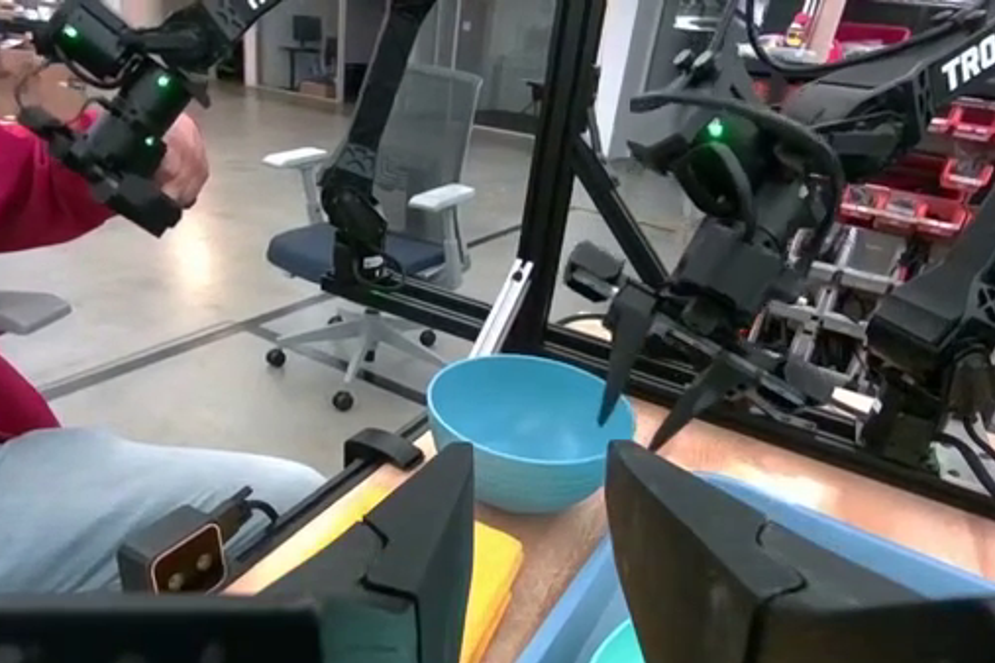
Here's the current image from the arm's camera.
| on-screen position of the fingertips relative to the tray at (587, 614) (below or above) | Above. |
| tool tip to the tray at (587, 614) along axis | 19.7cm. |
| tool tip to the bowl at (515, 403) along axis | 37.3cm. |
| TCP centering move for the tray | Right by 5.5cm, then down by 21.6cm. |
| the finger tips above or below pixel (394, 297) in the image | Below. |
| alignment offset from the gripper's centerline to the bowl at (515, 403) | Right by 2.1cm, then down by 16.1cm. |
